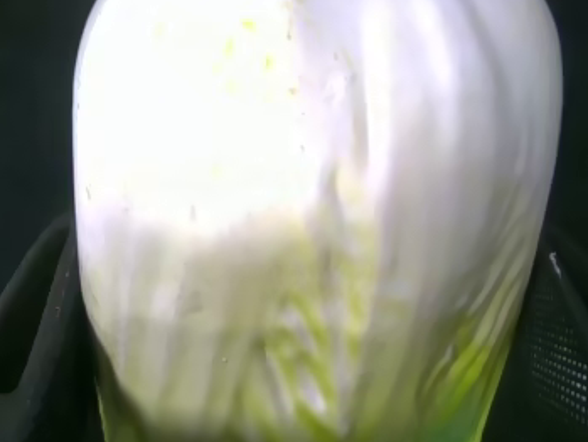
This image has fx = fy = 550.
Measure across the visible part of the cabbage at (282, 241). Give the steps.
Physical size ≈ 7.6 cm
Endpoints: (78, 241), (538, 241)
Size in the image = 538 − 78 = 460 px
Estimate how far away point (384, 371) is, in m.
0.081
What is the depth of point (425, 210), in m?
0.076
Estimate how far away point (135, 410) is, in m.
0.087
